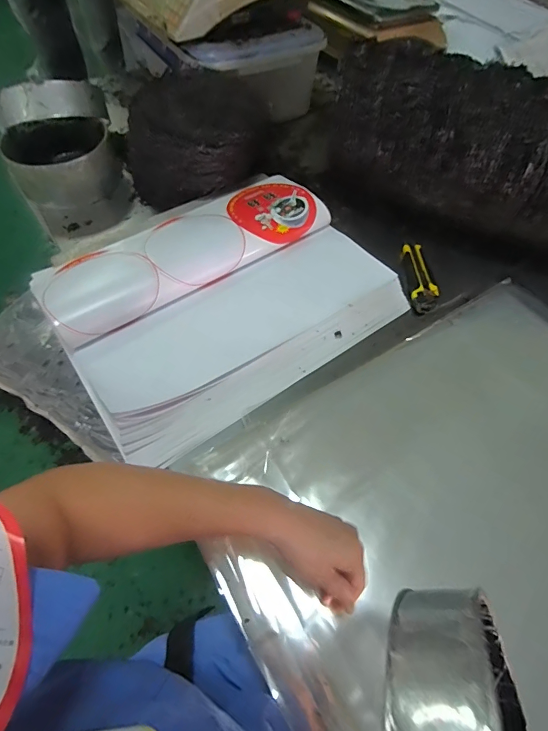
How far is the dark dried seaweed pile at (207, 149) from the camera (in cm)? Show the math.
Edges: (126, 140), (267, 140)
Actual size ≈ 24.2 cm
Apparent size = 267 − 126 = 141 px
Focal length ≈ 390 px
Depth = focal length × actual size ÷ apparent size = 390 × 24.2 ÷ 141 = 66.9 cm
